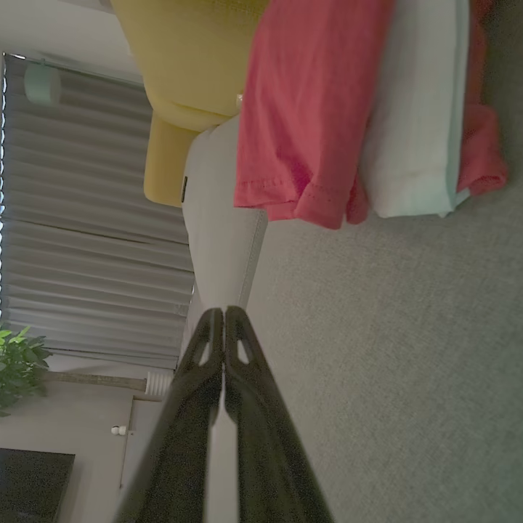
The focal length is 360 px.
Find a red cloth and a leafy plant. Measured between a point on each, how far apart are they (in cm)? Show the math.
Red cloth: at (318, 42), depth ≈ 15.6 cm
Leafy plant: at (8, 367), depth ≈ 319.6 cm
Offset across the image ≈ 211.2 cm
Depth offset = 319.6 − 15.6 = 304.0 cm
Total distance = √(offset across the image² + depth offset²) = √(211.2² + 304.0²) = 370.2 cm
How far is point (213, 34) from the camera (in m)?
0.530
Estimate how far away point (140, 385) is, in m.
3.650
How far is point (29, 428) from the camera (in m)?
3.096
